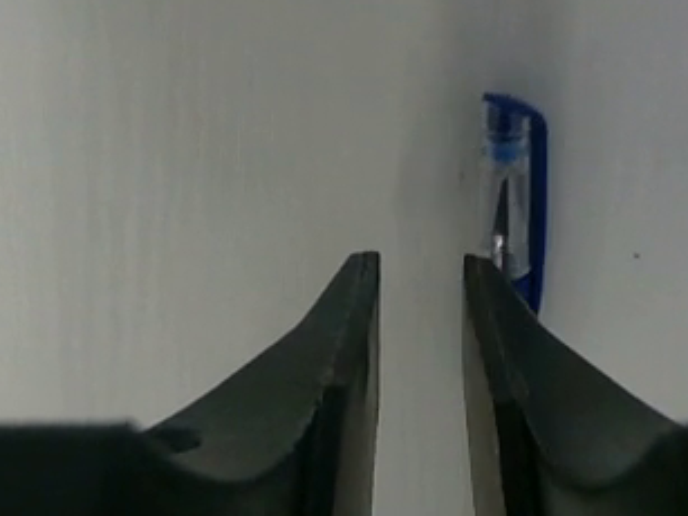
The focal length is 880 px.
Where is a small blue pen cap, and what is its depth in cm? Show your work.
Pixel: (514, 146)
Edges: (482, 203), (545, 203)
Span in the image = 545 - 482 = 63 px
True span ≈ 1.2 cm
Distance from the camera = focal length · true span / span in the image = 880 · 1.2 / 63 = 16.8 cm
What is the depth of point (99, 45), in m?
0.147
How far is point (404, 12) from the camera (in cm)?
15.3
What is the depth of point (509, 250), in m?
0.172
